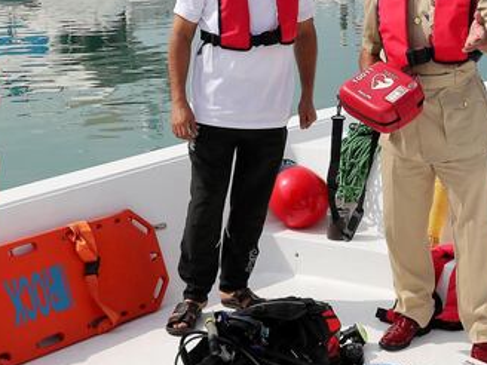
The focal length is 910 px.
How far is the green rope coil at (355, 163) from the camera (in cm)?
380.7
